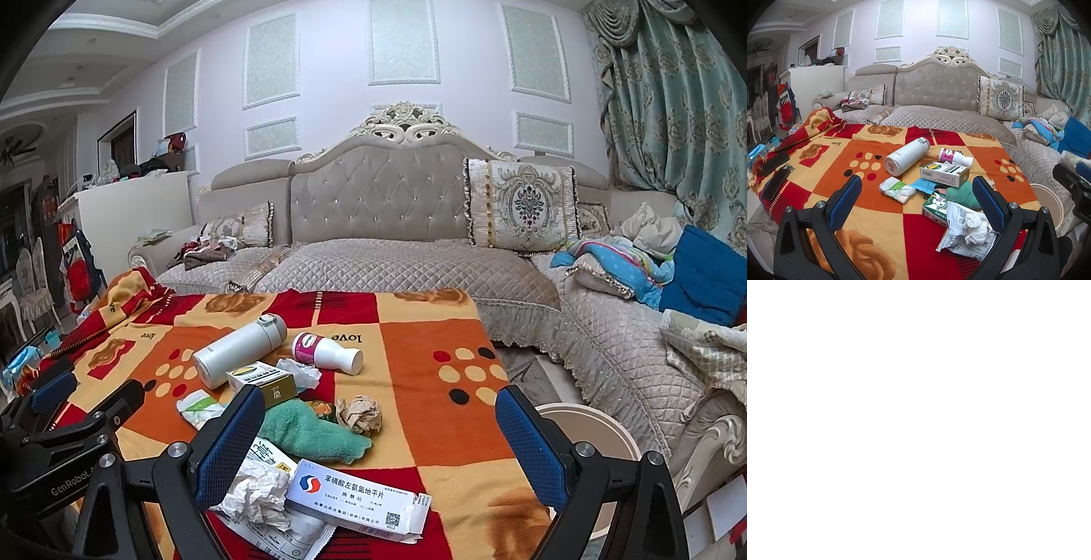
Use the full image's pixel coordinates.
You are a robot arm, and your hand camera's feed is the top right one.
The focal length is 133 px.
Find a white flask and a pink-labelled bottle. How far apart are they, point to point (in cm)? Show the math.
White flask: at (906, 156), depth ≈ 36.3 cm
Pink-labelled bottle: at (954, 157), depth ≈ 39.3 cm
Difference in the image plane ≈ 14.4 cm
Depth difference = 39.3 - 36.3 = 3.0 cm
Straight-line distance = √(difference in the image plane² + depth difference²) = √(14.4² + 3.0²) = 14.7 cm
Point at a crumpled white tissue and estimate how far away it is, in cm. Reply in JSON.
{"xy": [975, 227], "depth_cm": 15.0}
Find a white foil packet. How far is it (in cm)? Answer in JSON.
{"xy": [958, 239], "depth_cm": 15.6}
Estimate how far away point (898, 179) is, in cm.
32.9
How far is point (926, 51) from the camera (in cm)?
159.3
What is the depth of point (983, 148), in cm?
52.8
